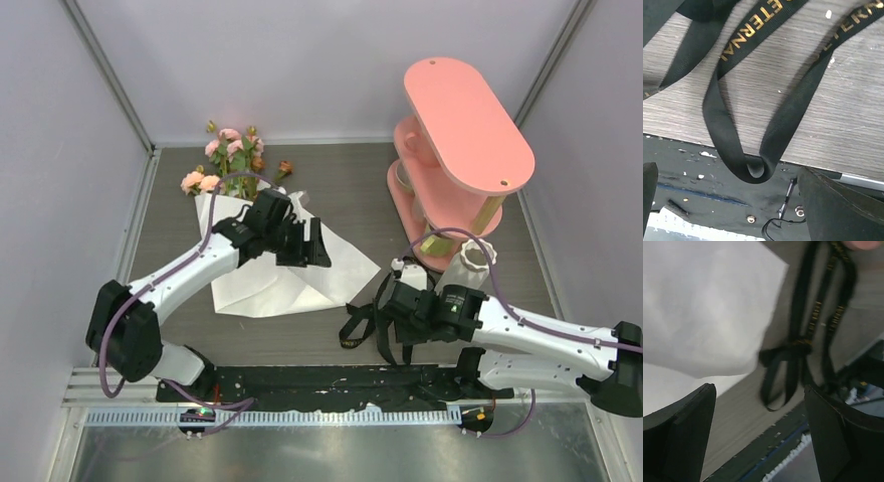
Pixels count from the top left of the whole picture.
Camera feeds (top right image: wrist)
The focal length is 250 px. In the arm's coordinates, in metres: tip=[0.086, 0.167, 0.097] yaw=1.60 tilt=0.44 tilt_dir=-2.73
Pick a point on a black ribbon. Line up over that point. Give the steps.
Black ribbon: at (749, 22)
Spot straight below the gripper: (744, 119)
Offset right in the image ≈ 0.001 m
Offset up in the image ≈ 0.079 m
Image right, in the arm's axes = (cos(yaw), sin(yaw)) = (cos(1.60), sin(1.60)) = (-0.029, 1.000)
Image up, in the arm's axes = (-sin(yaw), cos(yaw)) = (-1.000, -0.029)
Move = offset right * image right + offset up * image up = 0.001 * (-0.029, 1.000) + 0.079 * (-1.000, -0.029) = (-0.079, -0.001) m
New position = tip + move = (0.086, 0.167) + (-0.079, -0.001) = (0.007, 0.166) m
Length of the move = sqrt((-0.079)^2 + (-0.001)^2) = 0.079 m
Lined up already (within 0.02 m)? 0.079 >= 0.02, so no
